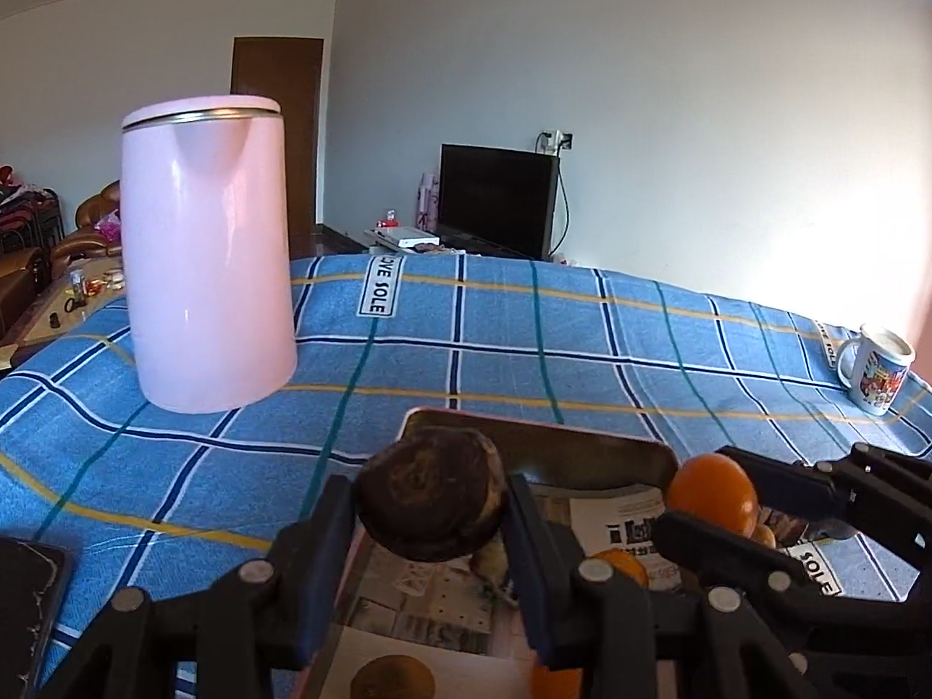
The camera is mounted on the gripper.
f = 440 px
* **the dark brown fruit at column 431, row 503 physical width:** 3.9 centimeters
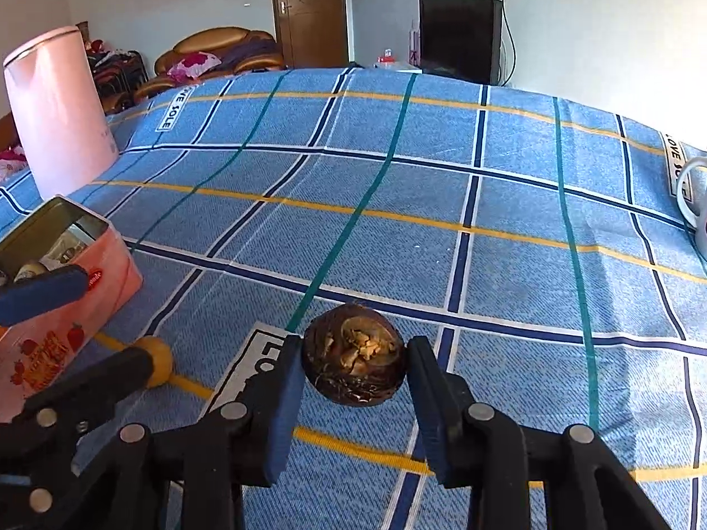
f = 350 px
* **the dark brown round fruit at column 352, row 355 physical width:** 3.2 centimeters
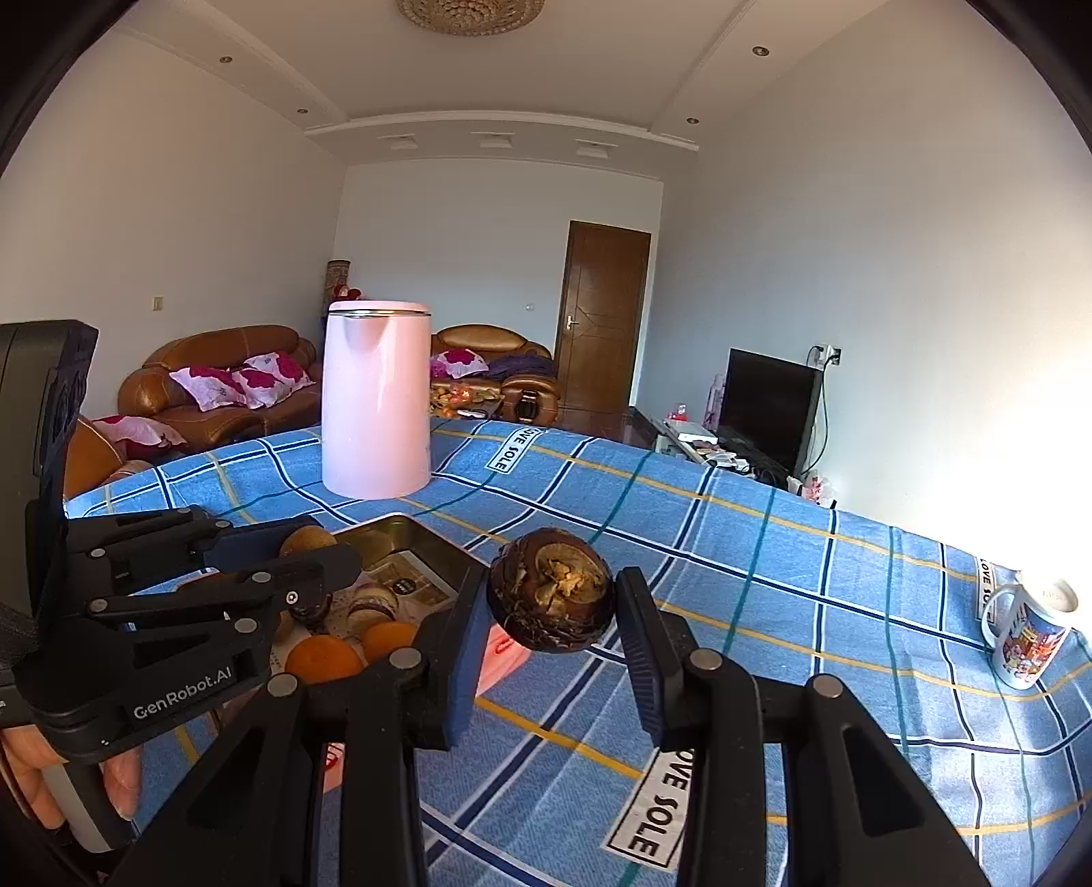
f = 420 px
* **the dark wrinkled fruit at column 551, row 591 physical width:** 3.3 centimeters
